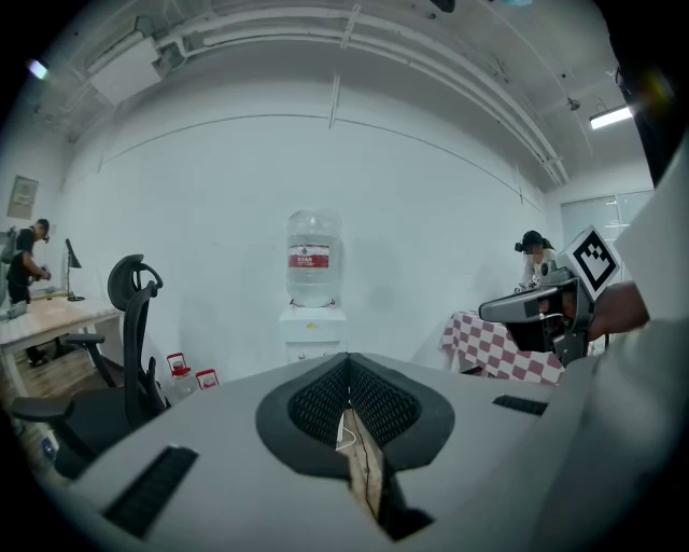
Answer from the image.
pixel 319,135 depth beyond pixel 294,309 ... 15.2 cm
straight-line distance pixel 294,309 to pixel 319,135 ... 112.7 cm
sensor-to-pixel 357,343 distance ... 101.6 cm
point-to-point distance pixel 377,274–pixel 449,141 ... 145.9 cm
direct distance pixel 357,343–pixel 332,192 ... 97.5 cm
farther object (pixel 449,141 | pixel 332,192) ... pixel 449,141
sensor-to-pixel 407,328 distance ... 108.5 cm
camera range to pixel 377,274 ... 101.8 cm
